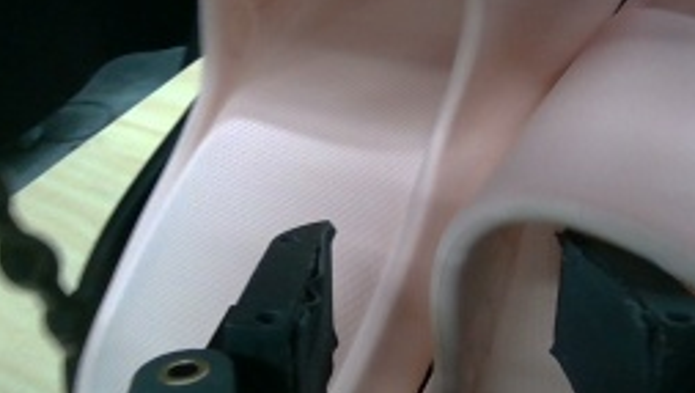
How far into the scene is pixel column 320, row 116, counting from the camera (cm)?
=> 18.3 centimeters
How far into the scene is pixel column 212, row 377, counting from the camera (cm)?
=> 7.1 centimeters
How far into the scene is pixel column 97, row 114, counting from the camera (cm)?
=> 151.5 centimeters
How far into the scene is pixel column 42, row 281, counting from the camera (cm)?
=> 18.3 centimeters
